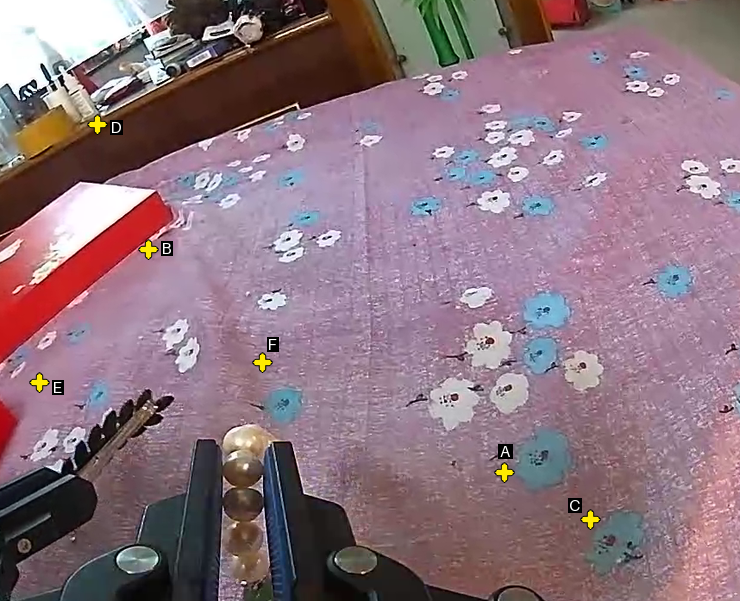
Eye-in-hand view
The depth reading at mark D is 29.1 inches.
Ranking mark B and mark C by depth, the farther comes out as mark B.
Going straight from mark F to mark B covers 9.7 inches.
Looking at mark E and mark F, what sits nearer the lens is mark F.
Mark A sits 7.6 inches from the camera.
